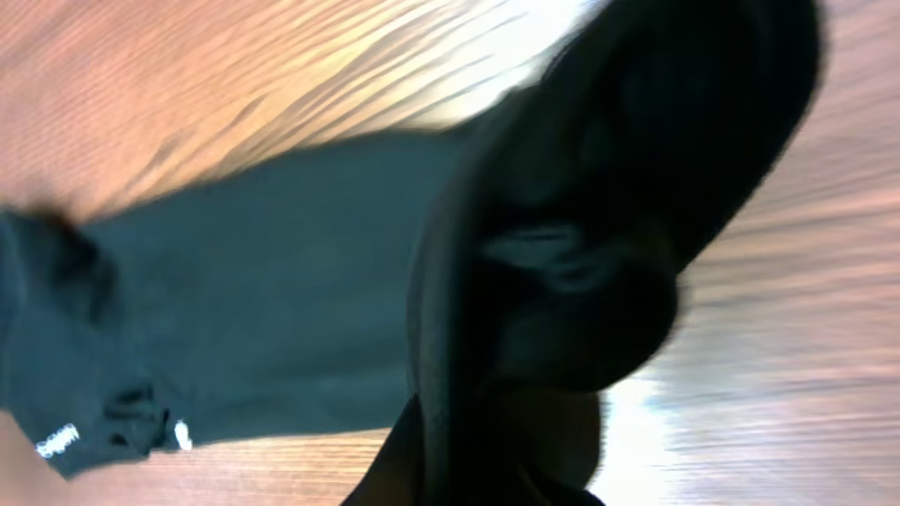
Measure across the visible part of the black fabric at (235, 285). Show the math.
True size: about 16.6 cm
Endpoints: (219, 182), (259, 435)
Apparent size = sqrt((259 - 219)^2 + (435 - 182)^2) = 256 px
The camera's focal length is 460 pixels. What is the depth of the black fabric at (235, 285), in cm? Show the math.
Distance = focal length * true size / apparent size = 460 * 16.6 / 256 = 29.8 cm
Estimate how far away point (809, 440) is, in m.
0.19
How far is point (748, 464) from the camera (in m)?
0.20
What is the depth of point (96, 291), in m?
0.29
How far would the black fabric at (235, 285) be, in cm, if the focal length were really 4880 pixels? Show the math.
Distance = focal length * true size / apparent size = 4880 * 16.6 / 256 = 316.4 cm
